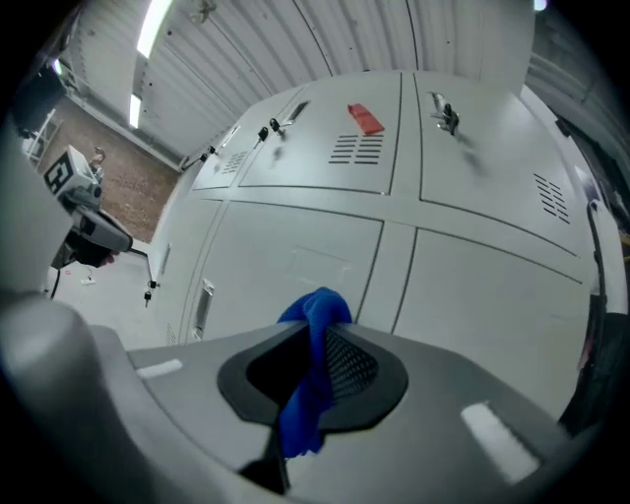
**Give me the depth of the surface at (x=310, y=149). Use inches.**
8.2 inches.

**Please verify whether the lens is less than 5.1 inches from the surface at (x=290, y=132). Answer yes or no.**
No.

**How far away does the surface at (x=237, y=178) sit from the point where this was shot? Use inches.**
10.4 inches.

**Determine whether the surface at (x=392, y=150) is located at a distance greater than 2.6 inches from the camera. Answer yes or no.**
Yes.

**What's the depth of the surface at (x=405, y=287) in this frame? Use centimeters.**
11.3 centimeters.

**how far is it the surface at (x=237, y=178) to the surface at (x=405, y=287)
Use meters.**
0.330 meters.

